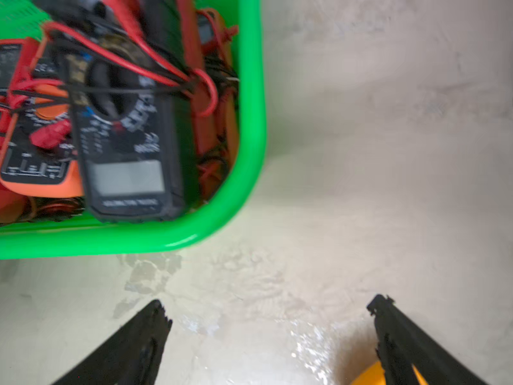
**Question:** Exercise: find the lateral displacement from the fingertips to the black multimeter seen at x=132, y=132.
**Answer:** 78mm to the left

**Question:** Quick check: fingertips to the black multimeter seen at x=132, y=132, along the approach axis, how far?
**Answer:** about 60mm

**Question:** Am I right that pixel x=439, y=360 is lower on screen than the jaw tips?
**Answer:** yes

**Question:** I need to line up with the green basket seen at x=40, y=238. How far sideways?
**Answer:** 158mm to the left

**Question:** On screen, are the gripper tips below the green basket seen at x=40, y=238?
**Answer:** yes

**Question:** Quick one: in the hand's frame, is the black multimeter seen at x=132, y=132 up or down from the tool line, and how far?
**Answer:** 61mm up

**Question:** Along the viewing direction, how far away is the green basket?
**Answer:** about 148mm

